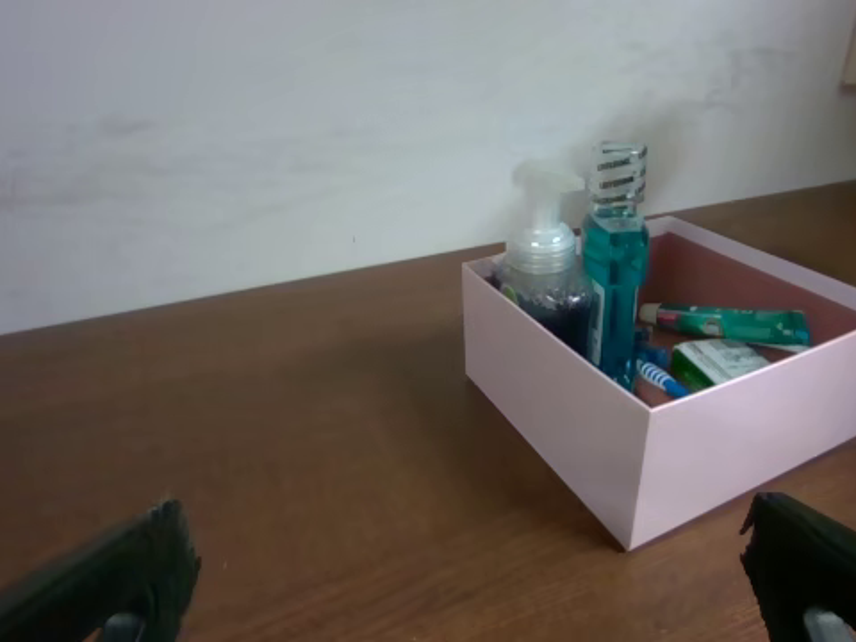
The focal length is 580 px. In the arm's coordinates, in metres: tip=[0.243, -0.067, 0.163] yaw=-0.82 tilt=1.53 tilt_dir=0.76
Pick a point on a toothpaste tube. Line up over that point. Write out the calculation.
Toothpaste tube: pixel (757, 327)
Spot straight below the gripper: below the image
Error right in the image ≈ 0.194 m
Error up in the image ≈ 0.291 m
Image right, in the arm's axes = (cos(yaw), sin(yaw)) = (cos(-0.82), sin(-0.82)) = (0.682, -0.731)
Image up, in the arm's axes = (-sin(yaw), cos(yaw)) = (0.731, 0.682)
Move = error right × image right + error up × image up = 0.194 × (0.682, -0.731) + 0.291 × (0.731, 0.682) = (0.345, 0.057) m
New position = tip + move = (0.243, -0.067) + (0.345, 0.057) = (0.588, -0.010) m
Length of the move = √(0.345² + 0.057²) = 0.350 m
Lined up before moving (within 0.02 m)? 0.350 ≥ 0.02, so no
